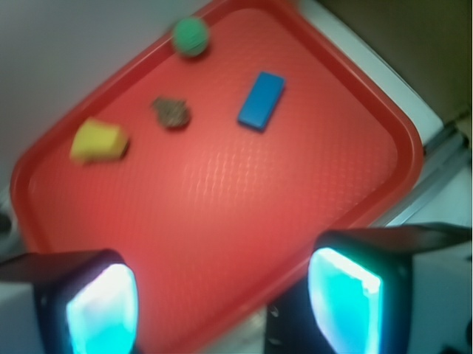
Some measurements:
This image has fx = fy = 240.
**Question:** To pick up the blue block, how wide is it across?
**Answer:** roughly 3.1 centimetres

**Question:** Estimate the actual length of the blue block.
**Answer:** roughly 6.4 centimetres

